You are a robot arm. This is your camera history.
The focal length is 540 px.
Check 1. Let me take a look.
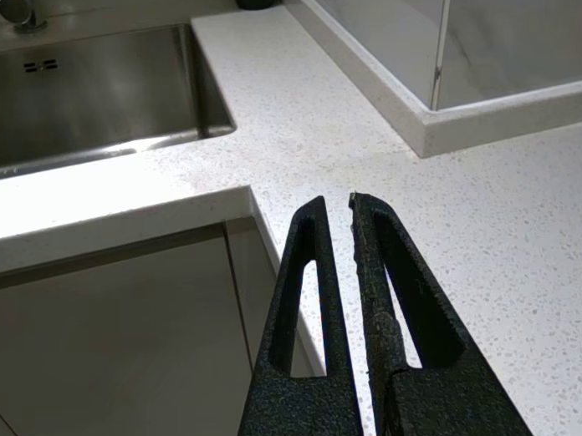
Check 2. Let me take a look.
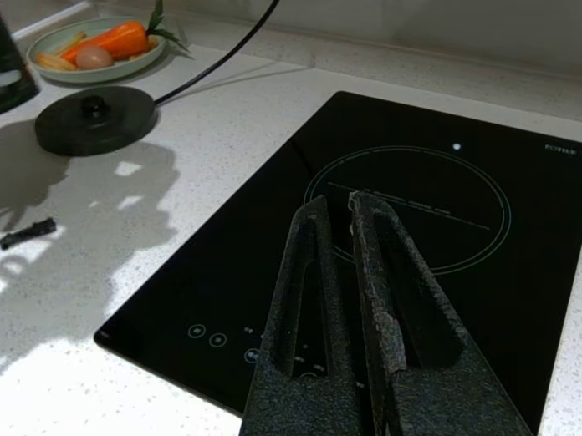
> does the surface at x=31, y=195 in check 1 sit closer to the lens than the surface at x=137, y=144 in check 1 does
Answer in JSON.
{"estimate": true}
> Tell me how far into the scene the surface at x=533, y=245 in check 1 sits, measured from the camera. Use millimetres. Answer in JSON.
{"estimate_mm": 455}
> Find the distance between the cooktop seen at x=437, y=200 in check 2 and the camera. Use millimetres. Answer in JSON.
{"estimate_mm": 516}
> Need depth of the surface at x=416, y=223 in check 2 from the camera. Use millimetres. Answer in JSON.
{"estimate_mm": 492}
